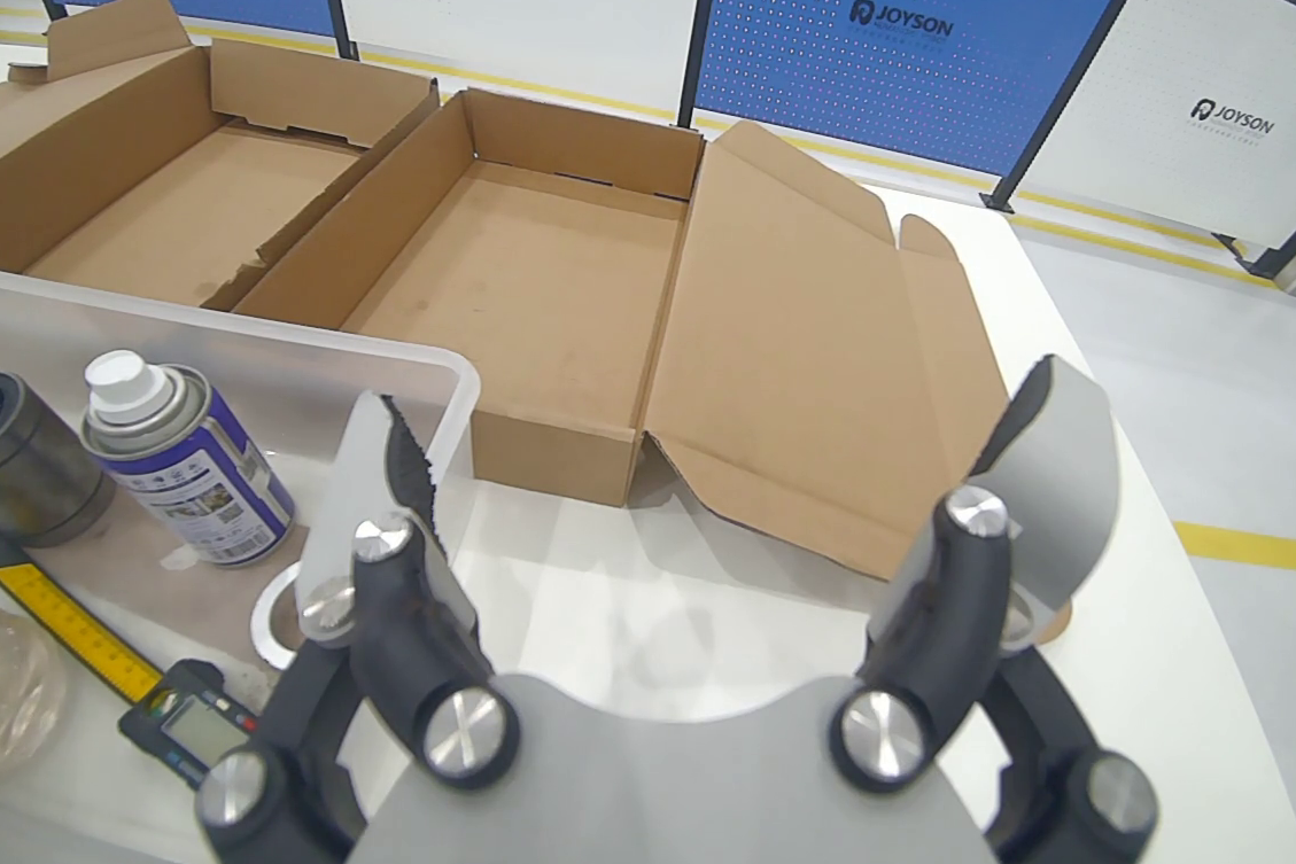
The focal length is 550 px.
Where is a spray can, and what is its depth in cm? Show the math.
Location: (163, 432)
Opposite edges: (138, 499), (229, 408)
Size in the image = sqrt((229 - 138)^2 + (499 - 408)^2) = 129 px
Actual size: about 4.6 cm
Depth = focal length * actual size / size in the image = 550 * 4.6 / 129 = 19.6 cm
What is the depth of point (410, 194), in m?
0.41
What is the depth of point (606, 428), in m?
0.26
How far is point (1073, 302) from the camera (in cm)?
189.9
